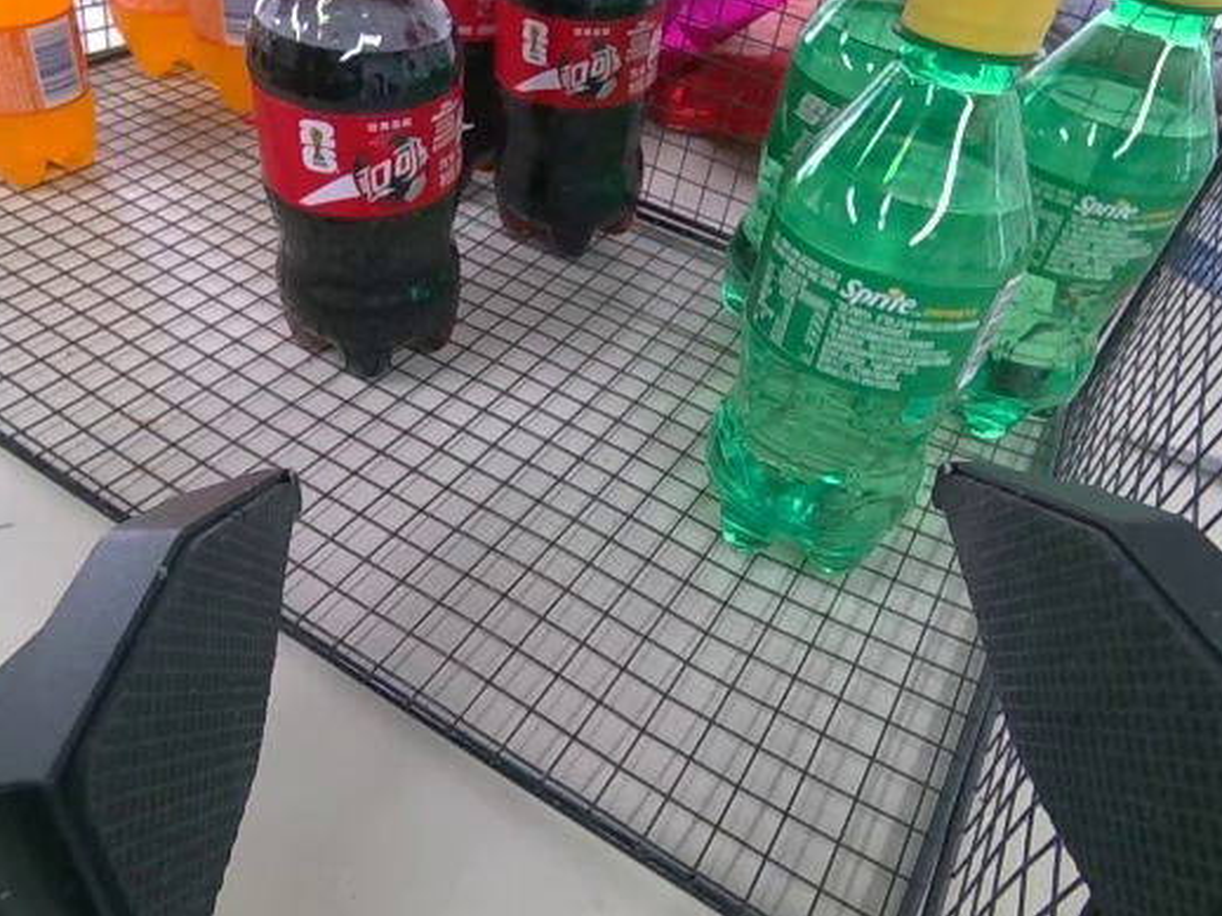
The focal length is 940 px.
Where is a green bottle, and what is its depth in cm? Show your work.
Pixel: (902, 229)
Endpoints: (773, 219), (1010, 289)
Span in the image = sqrt((1010 - 773)**2 + (289 - 219)**2) = 247 px
Actual span ~ 5.4 cm
Depth = focal length * actual span / span in the image = 940 * 5.4 / 247 = 20.6 cm
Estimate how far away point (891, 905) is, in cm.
20.4
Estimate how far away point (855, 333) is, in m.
0.213
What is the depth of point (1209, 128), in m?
0.264
